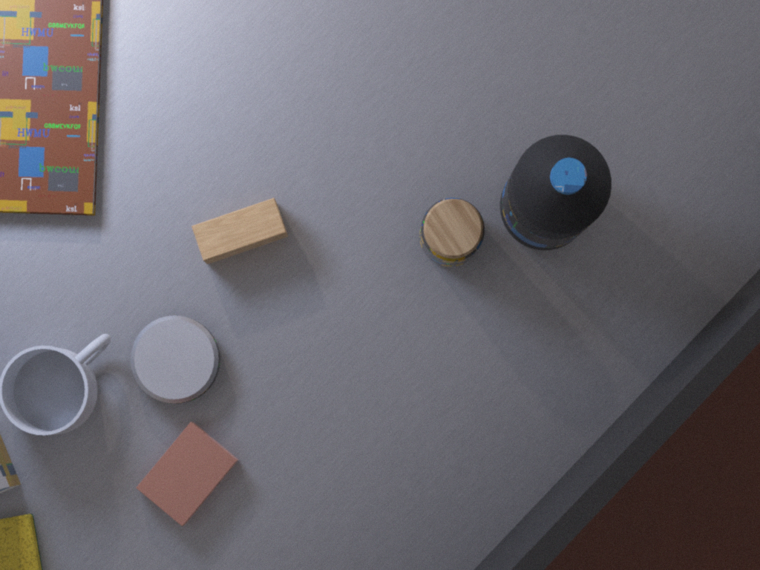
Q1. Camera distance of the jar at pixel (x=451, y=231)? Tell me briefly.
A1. 7.6 ft from the camera.

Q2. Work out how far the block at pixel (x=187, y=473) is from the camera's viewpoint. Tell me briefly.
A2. Roughly 7.8 ft from the viewpoint.

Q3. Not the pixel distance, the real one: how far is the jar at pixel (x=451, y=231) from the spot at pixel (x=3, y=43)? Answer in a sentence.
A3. I get 1.6 ft.

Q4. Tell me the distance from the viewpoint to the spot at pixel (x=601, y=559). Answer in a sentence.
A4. I'd say 10.4 ft.

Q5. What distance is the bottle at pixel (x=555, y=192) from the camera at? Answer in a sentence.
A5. I'd estimate 7.0 ft.

